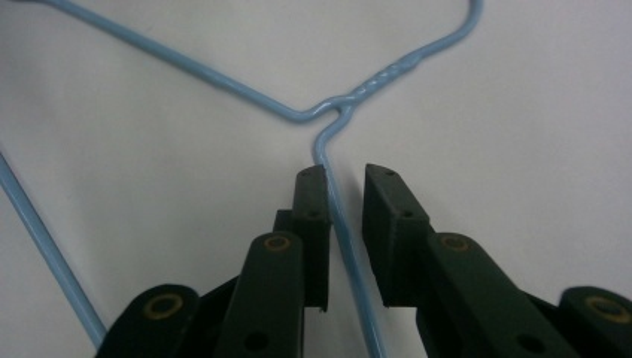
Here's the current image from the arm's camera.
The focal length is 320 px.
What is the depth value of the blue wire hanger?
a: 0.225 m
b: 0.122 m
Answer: b
